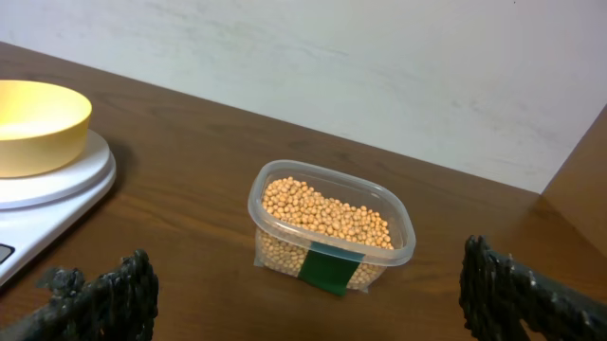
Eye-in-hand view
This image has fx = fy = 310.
If this photo were printed across a two-page spread, which page would the white scale at [47, 199] be on, left or right? Left
To drag the pale-yellow bowl at [45, 110] toward the middle of the image, which side of it do you hold, right or left? Right
